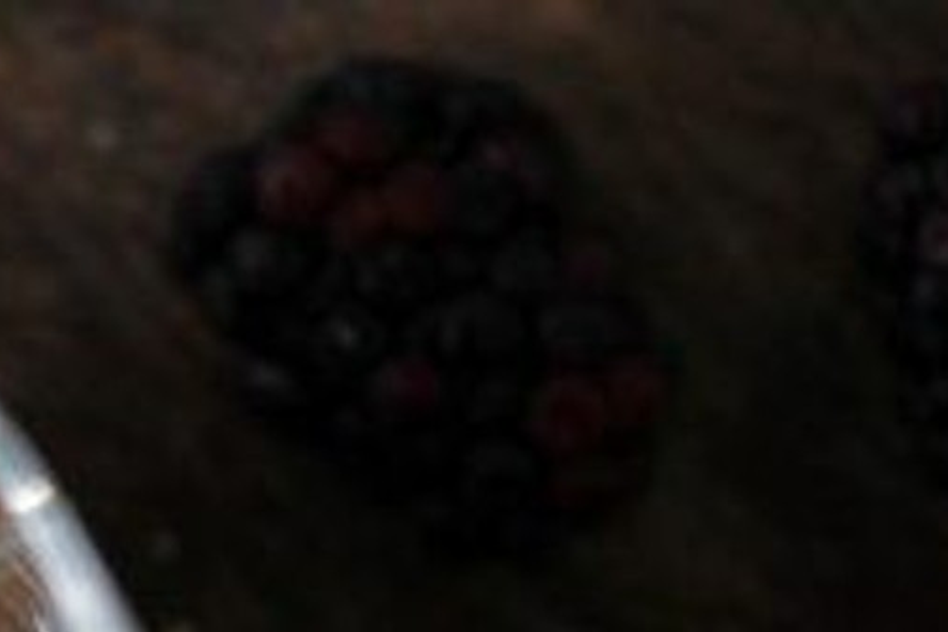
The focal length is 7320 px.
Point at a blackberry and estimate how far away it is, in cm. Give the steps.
Location: (429, 303)
Edges: (269, 128), (608, 505)
Span in pixels = sqrt((608 - 269)**2 + (505 - 128)**2) = 507 px
True span ~ 3.0 cm
Depth = focal length * true span / span in pixels = 7320 * 3.0 / 507 = 43.3 cm
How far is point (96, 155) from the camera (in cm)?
44.3
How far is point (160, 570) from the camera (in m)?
0.44
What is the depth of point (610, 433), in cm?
42.8
